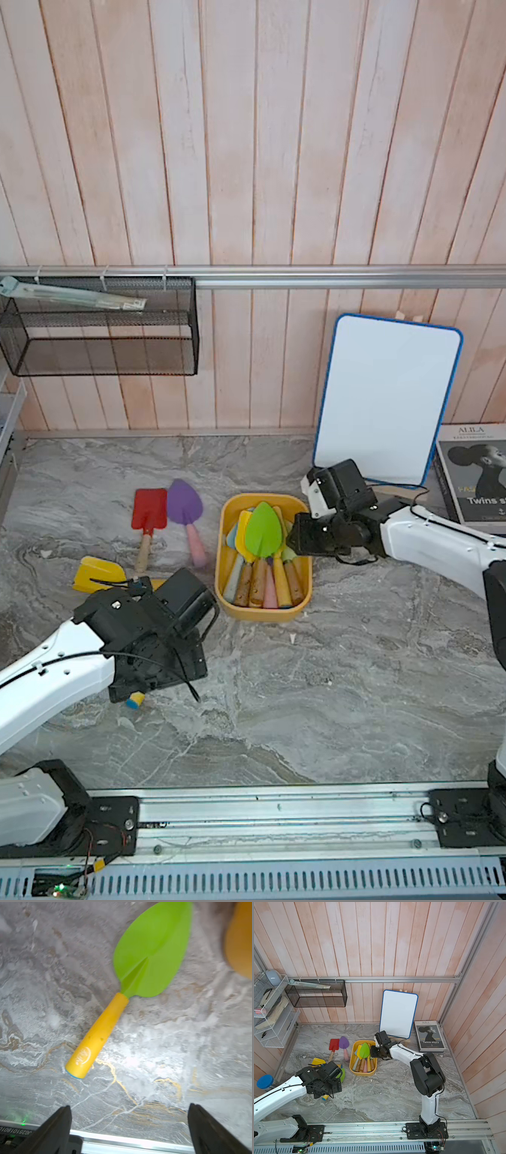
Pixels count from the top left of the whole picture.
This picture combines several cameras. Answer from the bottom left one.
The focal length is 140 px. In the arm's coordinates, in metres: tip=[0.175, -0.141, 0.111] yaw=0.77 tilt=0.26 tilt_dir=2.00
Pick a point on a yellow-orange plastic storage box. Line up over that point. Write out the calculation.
Yellow-orange plastic storage box: pixel (248, 945)
Spot straight below the gripper: (123, 1054)
Gap right in the image ≈ 0.114 m
Gap up in the image ≈ 0.113 m
Image right, in the arm's axes = (cos(yaw), sin(yaw)) = (cos(0.77), sin(0.77)) = (0.718, 0.696)
Image up, in the arm's axes = (-sin(yaw), cos(yaw)) = (-0.696, 0.718)
Move = gap right × image right + gap up × image up = 0.114 × (0.718, 0.696) + 0.113 × (-0.696, 0.718) = (0.003, 0.160) m
New position = tip + move = (0.175, -0.141) + (0.003, 0.160) = (0.178, 0.019) m
Length of the move = √(0.003² + 0.160²) = 0.160 m
Already lined up (within 0.02 m)? 0.160 ≥ 0.02, so no
